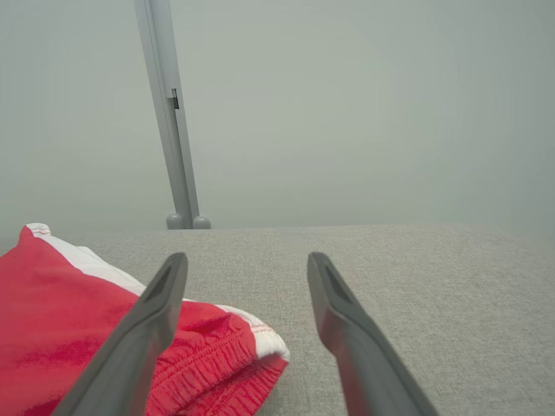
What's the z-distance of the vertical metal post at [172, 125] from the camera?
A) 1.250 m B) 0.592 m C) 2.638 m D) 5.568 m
B) 0.592 m
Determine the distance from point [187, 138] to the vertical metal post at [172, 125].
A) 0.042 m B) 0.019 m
A) 0.042 m
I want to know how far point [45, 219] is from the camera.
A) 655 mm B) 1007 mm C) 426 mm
A) 655 mm
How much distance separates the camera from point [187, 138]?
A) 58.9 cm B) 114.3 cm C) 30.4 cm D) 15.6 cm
A) 58.9 cm
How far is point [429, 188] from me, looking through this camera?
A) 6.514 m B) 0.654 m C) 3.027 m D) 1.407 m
B) 0.654 m
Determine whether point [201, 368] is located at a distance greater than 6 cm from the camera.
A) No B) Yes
B) Yes
